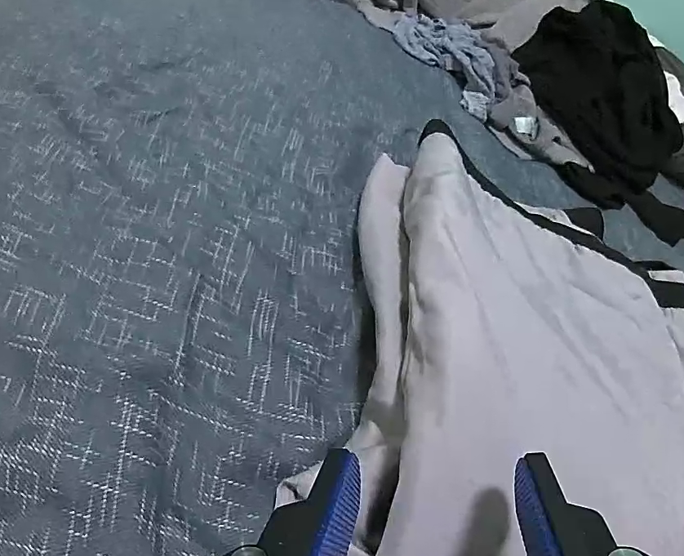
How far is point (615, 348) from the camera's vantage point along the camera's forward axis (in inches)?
9.33

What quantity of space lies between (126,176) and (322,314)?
110 millimetres

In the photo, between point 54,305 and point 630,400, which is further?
point 630,400

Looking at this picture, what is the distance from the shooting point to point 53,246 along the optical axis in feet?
0.56

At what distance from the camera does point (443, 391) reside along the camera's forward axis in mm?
164

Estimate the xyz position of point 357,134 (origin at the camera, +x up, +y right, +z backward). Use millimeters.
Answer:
(99, 9, -338)

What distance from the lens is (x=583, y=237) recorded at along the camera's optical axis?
32.2 cm

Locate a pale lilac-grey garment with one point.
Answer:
(516, 345)

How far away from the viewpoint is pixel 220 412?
0.16 meters

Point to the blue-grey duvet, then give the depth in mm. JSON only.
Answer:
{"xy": [67, 182], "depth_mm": 194}

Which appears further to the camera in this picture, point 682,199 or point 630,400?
point 682,199

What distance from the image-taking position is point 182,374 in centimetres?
16.5

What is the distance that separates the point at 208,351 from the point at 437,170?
14.8 cm

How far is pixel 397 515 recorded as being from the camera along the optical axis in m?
0.14

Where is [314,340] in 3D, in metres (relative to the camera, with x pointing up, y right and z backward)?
(-0.025, -0.011, -0.202)

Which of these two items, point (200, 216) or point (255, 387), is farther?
point (200, 216)

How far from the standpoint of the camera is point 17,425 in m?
0.13

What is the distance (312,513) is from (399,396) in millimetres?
92

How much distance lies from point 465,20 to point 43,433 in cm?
69.8
